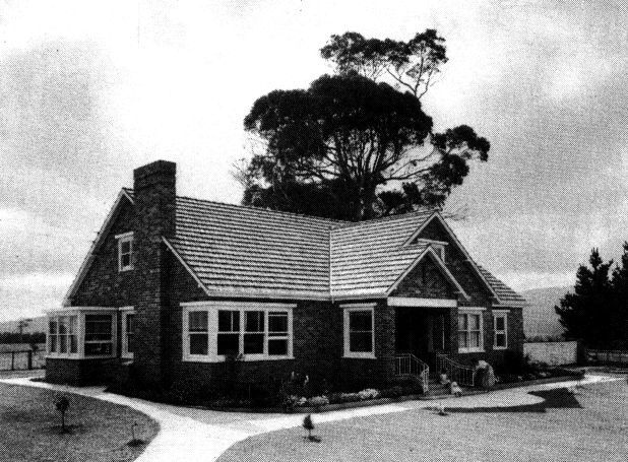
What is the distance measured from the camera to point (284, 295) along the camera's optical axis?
23.3m

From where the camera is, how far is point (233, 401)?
19.2 m

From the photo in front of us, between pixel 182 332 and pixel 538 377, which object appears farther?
pixel 538 377

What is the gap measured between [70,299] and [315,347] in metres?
11.9

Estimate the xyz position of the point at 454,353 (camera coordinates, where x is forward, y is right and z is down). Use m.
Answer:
(25.91, 5.27, 4.61)

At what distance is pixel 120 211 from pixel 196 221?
150 inches

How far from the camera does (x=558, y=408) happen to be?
19.8 metres

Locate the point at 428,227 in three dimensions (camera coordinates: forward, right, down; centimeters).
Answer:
(2788, 461, -12)

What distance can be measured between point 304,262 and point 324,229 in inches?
171

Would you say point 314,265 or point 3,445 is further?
point 314,265

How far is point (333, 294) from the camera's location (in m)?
24.7

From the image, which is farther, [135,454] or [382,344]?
[382,344]

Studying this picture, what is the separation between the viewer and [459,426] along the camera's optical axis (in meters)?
16.3

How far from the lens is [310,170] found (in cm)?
4312

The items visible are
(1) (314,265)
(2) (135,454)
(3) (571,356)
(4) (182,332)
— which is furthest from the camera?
(3) (571,356)

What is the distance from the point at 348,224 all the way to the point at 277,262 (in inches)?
262

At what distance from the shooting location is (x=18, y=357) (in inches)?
1833

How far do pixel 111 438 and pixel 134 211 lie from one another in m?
12.3

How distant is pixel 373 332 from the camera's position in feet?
76.8

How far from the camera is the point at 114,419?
17250 mm

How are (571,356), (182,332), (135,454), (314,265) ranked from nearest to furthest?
(135,454) < (182,332) < (314,265) < (571,356)

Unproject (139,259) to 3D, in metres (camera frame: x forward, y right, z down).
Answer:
(24.47, -6.17, 1.01)

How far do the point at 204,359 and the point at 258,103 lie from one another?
25126 millimetres
